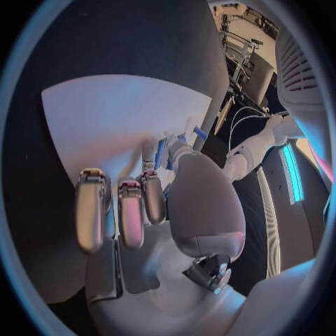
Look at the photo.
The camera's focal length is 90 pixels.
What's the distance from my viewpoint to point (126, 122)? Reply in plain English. From the look of it, point (126, 122) is 88mm from the camera.
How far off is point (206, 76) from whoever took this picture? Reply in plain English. The z-distance from the camera to point (206, 76) is 170mm.
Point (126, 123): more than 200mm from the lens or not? no
